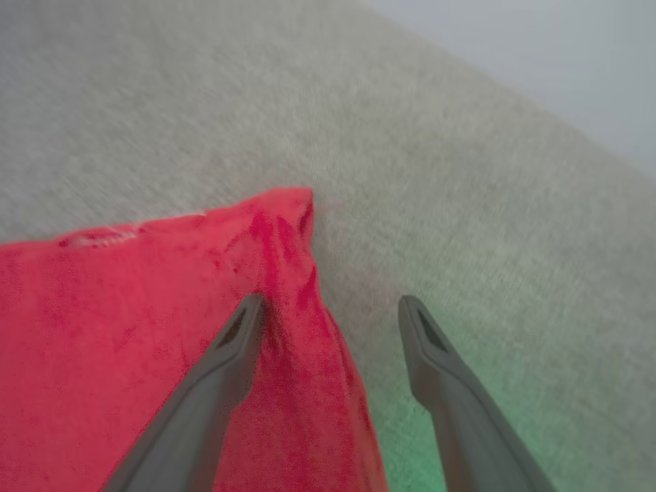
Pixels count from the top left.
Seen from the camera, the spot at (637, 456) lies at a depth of 0.110 meters.
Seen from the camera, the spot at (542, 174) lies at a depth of 0.140 meters.
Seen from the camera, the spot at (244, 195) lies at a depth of 0.126 meters.
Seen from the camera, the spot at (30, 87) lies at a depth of 0.136 meters.
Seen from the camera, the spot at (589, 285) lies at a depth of 0.125 meters.
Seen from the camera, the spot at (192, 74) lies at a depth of 0.142 meters.
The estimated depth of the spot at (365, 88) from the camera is 0.147 meters.
